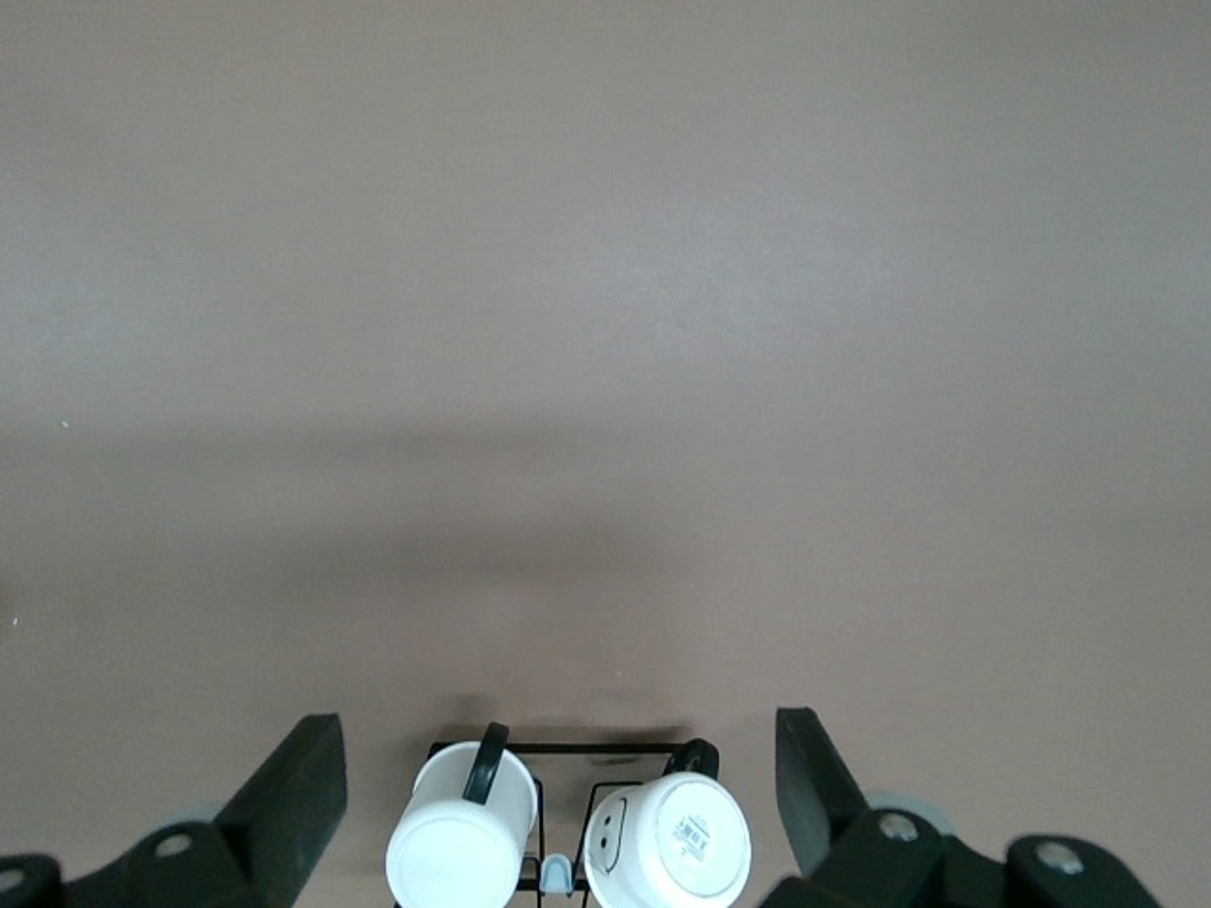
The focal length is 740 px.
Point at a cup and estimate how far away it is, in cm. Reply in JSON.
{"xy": [456, 850], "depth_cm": 45.8}
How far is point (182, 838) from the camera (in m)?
0.104
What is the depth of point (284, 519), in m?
0.589
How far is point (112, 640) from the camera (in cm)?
60.4
